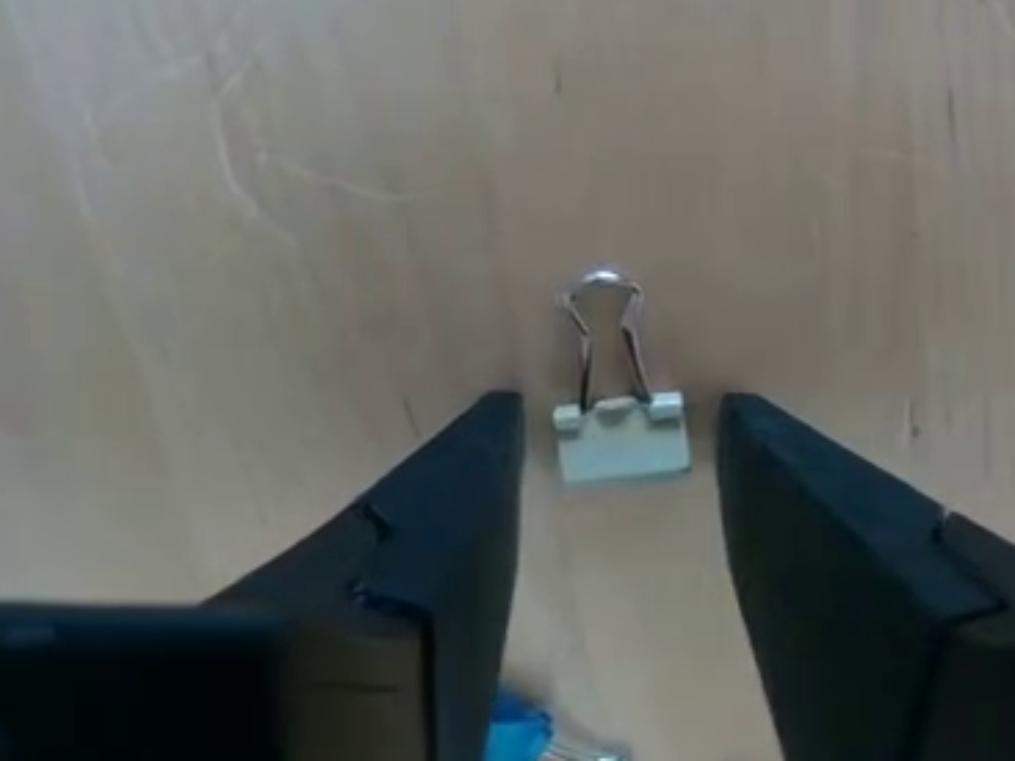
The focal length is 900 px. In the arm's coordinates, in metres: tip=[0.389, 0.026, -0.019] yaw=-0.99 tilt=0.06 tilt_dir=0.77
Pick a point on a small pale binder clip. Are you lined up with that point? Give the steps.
Small pale binder clip: at (618, 438)
Spot straight below the gripper: (607, 436)
Error right in the picture ≈ 0.000 m
Error up in the picture ≈ 0.006 m
Picture right, in the arm's axes = (cos(yaw), sin(yaw)) = (cos(-0.99), sin(-0.99)) = (0.549, -0.836)
Picture up, in the arm's axes = (-sin(yaw), cos(yaw)) = (0.836, 0.549)
Move = error right × picture right + error up × picture up = 0.000 × (0.549, -0.836) + 0.006 × (0.836, 0.549) = (0.005, 0.003) m
New position = tip + move = (0.389, 0.026) + (0.005, 0.003) = (0.394, 0.029) m
Distance to move = √(0.005² + 0.003²) = 0.006 m
Lined up (within 0.02 m)? 0.006 < 0.02, so yes
